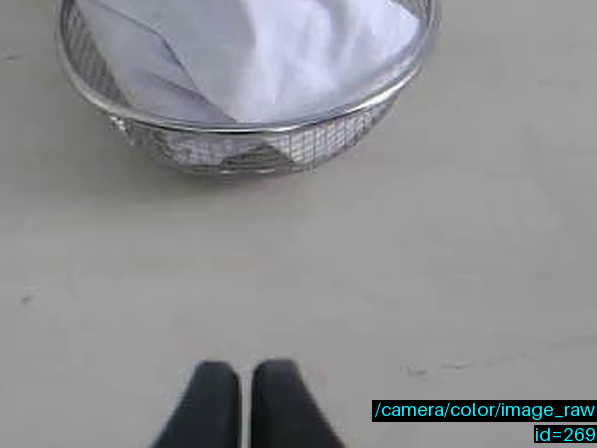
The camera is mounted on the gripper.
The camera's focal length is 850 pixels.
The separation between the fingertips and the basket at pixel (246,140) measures 0.27 m.
